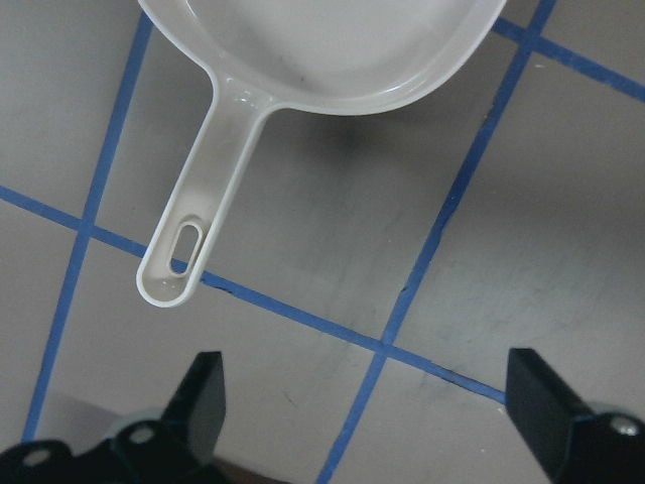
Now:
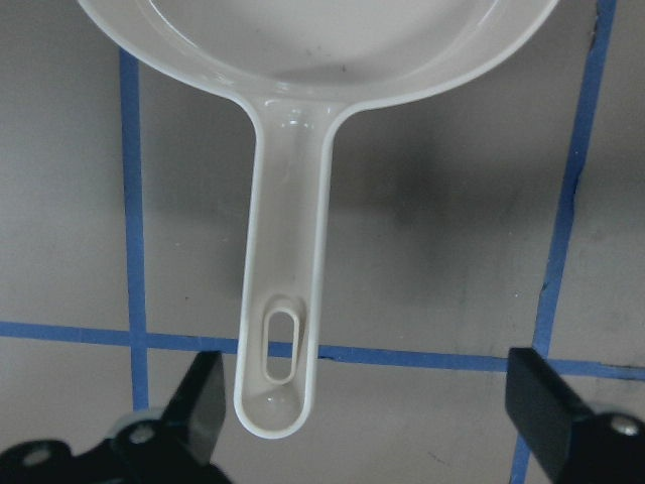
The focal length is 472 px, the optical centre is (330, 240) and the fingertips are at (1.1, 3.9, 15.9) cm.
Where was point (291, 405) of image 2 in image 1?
[178, 291]
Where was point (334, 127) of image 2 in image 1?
[269, 112]
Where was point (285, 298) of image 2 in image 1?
[198, 219]
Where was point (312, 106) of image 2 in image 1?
[260, 93]
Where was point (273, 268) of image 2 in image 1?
[196, 195]
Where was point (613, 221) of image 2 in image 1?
[466, 256]
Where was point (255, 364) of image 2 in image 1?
[162, 256]
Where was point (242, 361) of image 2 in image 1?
[151, 247]
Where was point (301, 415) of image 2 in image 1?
[181, 296]
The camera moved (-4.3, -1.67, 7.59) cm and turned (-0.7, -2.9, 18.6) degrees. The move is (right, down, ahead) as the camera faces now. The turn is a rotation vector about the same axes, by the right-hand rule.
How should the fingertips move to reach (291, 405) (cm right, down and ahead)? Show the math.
In image 1: (178, 291)
Lens distortion: small
Corrected for the turn = (178, 291) rotated by (0.7, 2.9, -18.6) degrees = (227, 326)
Shift in y = 326 - 405 = -79 px
Pixels from centre = 326 - 240 = 86 px
Depth = (focal length * move down - pixels from centre * move ahead) / shift = (472 * (-1.67) - 86 * 7.59) / (-79) = (-788.24 - 652.74) / (-79) = -1440.98 / (-79) = 18.2 cm
Right of the camera = (x - centre x) * depth / focal length = (291 - 330) * 18.2 / 472 = -1.5 cm
Down from the camera = (y - centre y) * depth / focal length = (405 - 240) * 18.2 / 472 = 6.4 cm
Offset = (right, down, depth) - fingertips = (-1.5, 6.4, 18.2) - (1.1, 3.9, 15.9) = (-2.6, 2.5, 2.3) cm
If I closed now, would that point be between the fingertips? no
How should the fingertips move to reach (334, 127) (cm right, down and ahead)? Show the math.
In image 1: (269, 112)
Lens distortion: small
Corrected for the turn = (269, 112) rotated by (0.7, 2.9, -18.6) degrees = (254, 129)
Shift in x = 254 - 334 = -80 px
Pixels from centre = 254 - 330 = -76 px
Depth = (focal length * move right - pixels from centre * move ahead) / shift = (472 * (-4.3) - (-76) * 7.59) / (-80) = (-2029.6 - (-576.84)) / (-80) = -1452.76 / (-80) = 18.2 cm
Right of the camera = (x - centre x) * depth / focal length = (334 - 330) * 18.2 / 472 = 0.2 cm
Down from the camera = (y - centre y) * depth / focal length = (127 - 240) * 18.2 / 472 = -4.4 cm
Offset = (right, down, depth) - fingertips = (0.2, -4.4, 18.2) - (1.1, 3.9, 15.9) = (-0.9, -8.3, 2.3) cm
If I closed now, would that point be between the fingertips? no
